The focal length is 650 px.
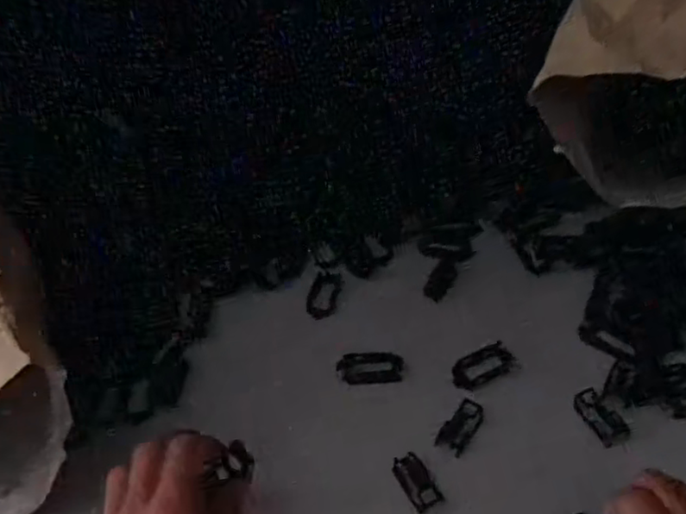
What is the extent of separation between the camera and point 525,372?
49.2 cm

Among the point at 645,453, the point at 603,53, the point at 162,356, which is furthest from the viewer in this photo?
the point at 162,356

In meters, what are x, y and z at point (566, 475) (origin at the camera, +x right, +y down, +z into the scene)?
(0.148, 0.145, 0.425)

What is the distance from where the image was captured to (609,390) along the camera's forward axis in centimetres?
46.7

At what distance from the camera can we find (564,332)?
511 mm

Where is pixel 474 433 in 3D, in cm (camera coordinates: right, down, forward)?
(9.3, 12.5, 45.6)

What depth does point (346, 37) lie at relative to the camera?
57.0 centimetres

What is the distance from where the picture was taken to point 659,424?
448mm

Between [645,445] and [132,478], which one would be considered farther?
[645,445]

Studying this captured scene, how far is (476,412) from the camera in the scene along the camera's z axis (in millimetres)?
460

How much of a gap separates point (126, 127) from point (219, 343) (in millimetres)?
194

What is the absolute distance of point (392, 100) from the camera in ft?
1.933

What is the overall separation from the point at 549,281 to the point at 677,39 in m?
0.212

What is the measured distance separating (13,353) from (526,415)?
0.334 meters

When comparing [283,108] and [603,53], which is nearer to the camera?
[603,53]

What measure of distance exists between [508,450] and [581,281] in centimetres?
17.3

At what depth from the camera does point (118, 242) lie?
21.02 inches

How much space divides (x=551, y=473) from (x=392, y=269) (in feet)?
0.736

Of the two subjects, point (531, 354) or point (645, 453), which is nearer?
point (645, 453)

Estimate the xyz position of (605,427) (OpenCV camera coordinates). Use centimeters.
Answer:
(18.4, 11.9, 44.9)

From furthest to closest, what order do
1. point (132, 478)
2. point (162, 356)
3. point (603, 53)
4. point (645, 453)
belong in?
point (162, 356), point (603, 53), point (645, 453), point (132, 478)

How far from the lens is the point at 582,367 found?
0.484 metres

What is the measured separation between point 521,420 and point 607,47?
0.932 ft
